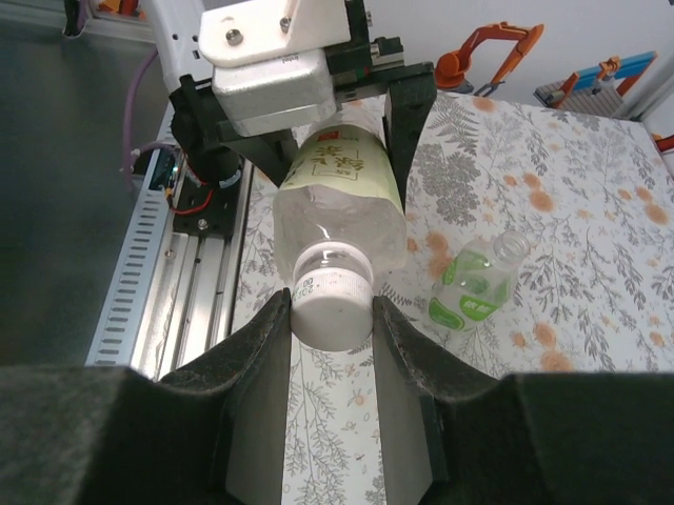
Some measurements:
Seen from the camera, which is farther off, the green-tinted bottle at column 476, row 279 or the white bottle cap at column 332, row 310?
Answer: the green-tinted bottle
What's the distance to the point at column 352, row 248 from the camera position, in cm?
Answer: 16.1 cm or so.
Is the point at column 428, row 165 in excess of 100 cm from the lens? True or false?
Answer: false
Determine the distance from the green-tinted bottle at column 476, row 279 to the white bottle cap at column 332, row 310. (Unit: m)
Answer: ~0.288 m
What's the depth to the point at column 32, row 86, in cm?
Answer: Estimated at 57.1 cm.
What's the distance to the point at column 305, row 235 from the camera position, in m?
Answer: It's 0.170 m away.
